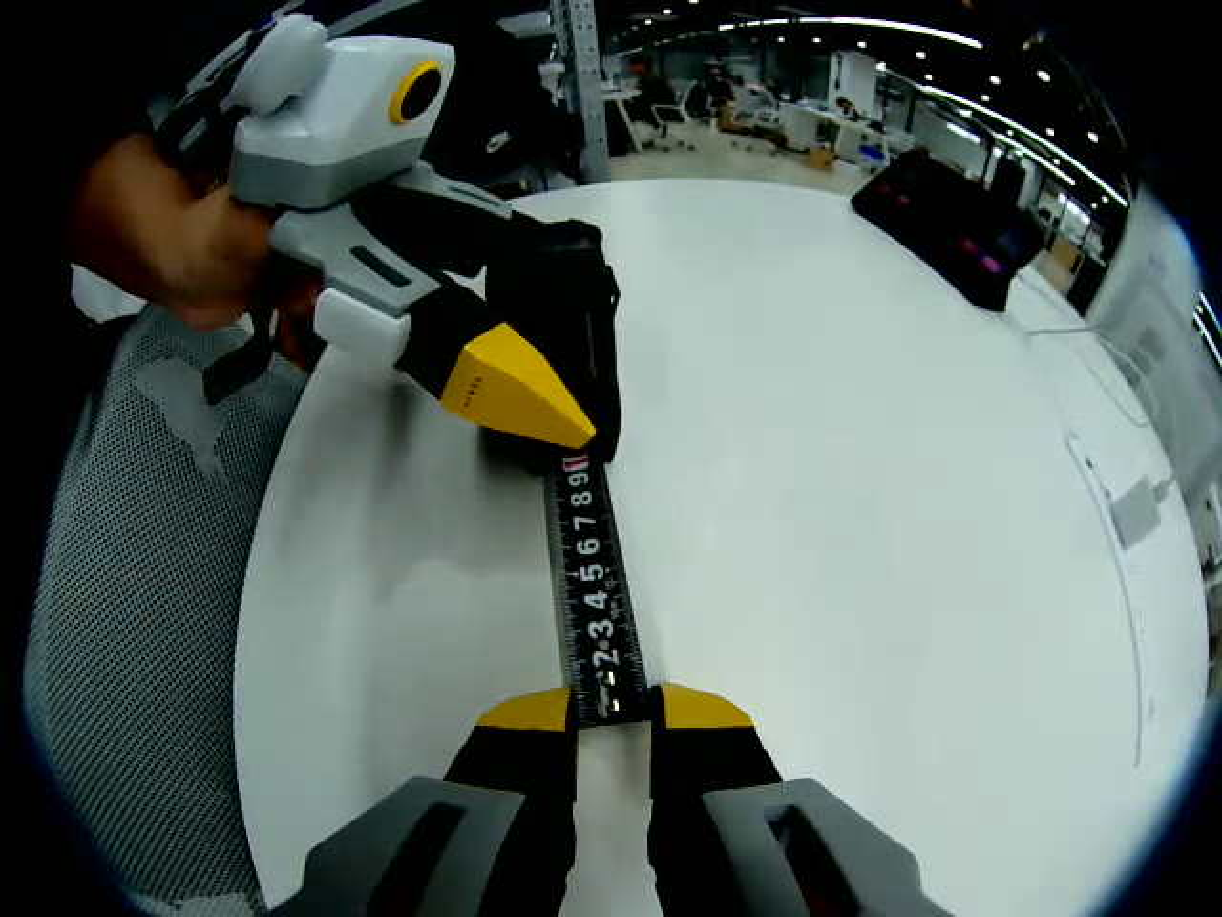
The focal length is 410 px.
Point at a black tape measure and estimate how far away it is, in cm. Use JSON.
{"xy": [608, 682], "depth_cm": 10.7}
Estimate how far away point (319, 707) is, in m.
0.124
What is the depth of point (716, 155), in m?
2.407
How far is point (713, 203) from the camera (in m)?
0.341
